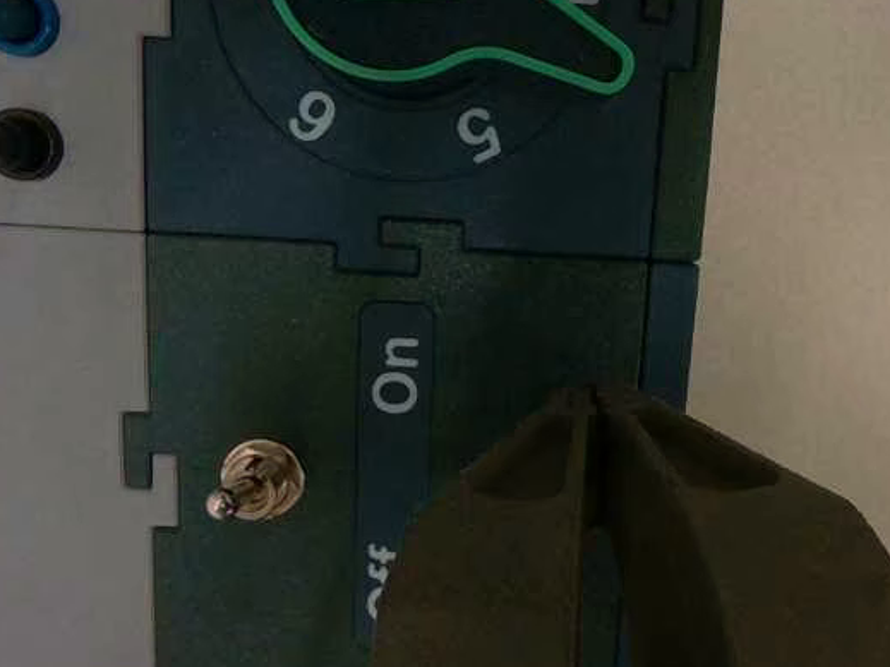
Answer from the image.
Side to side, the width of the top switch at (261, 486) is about 17 mm.
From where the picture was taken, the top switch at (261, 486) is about 148 mm away.
